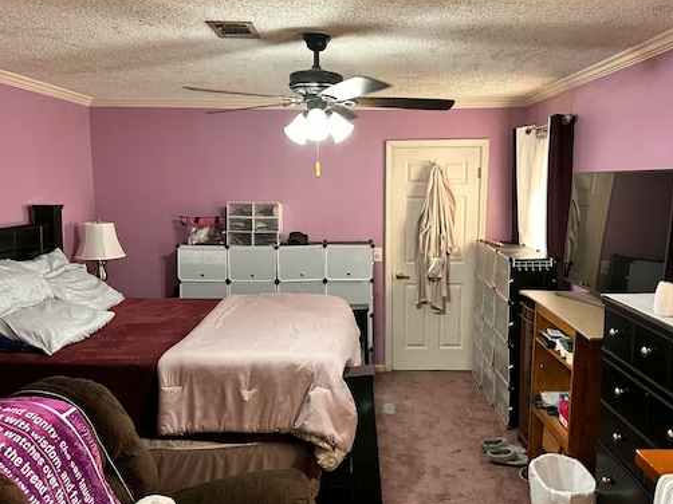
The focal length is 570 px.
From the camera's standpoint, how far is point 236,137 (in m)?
5.03

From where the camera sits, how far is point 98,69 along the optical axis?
3.62 metres

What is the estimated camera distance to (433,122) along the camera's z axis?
495 centimetres

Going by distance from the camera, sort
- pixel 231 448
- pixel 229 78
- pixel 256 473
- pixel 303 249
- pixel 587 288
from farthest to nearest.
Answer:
pixel 303 249
pixel 229 78
pixel 587 288
pixel 231 448
pixel 256 473

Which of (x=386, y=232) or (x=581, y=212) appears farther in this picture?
(x=386, y=232)

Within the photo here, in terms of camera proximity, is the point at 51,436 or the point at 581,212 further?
the point at 581,212

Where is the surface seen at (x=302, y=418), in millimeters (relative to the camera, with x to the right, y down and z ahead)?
(-159, 782, 2674)

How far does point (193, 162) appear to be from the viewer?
5.07m

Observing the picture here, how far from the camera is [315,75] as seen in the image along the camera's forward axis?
2.76 metres

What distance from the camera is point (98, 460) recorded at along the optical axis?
179 centimetres

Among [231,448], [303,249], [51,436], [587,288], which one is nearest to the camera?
[51,436]

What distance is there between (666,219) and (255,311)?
2.44 m

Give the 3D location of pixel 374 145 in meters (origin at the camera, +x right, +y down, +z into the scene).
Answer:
(0.34, -0.93, 5.00)

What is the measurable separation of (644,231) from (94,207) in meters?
4.37

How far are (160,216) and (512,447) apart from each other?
346cm

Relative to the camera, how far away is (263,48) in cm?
300

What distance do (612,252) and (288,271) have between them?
267 centimetres

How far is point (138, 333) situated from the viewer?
3425mm

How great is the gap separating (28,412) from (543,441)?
8.88 ft

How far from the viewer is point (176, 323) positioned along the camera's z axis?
12.0 ft

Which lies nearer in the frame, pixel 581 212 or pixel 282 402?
pixel 282 402

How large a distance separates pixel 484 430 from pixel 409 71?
2471 millimetres

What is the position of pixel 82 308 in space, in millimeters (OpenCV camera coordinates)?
(-1525, 344, 3488)
